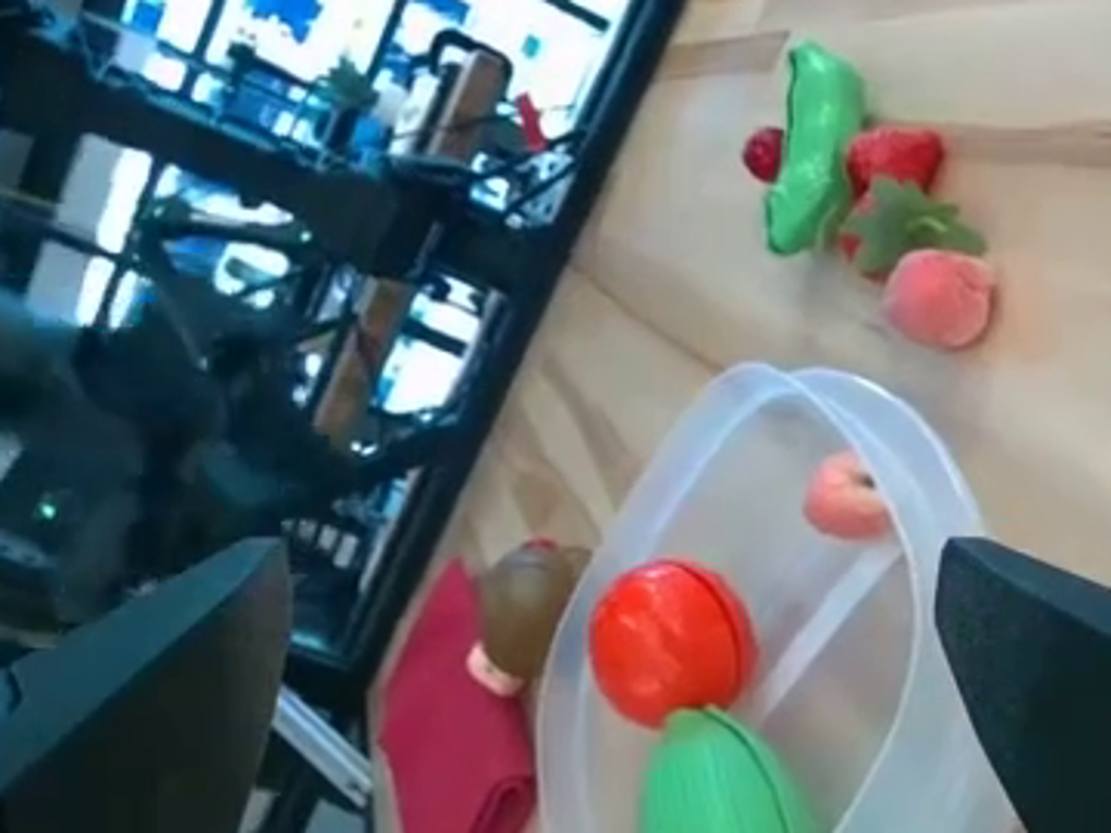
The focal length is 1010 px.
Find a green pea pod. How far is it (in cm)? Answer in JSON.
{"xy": [810, 198], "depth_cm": 38.2}
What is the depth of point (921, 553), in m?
0.22
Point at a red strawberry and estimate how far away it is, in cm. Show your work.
Location: (893, 152)
Edges: (846, 163), (941, 155)
Size in the image = sqrt((941 - 846)^2 + (163 - 155)^2) = 95 px
True size: about 3.2 cm
Distance = focal length * true size / size in the image = 1010 * 3.2 / 95 = 34.0 cm
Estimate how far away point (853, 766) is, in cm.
27.9
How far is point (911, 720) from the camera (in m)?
0.20
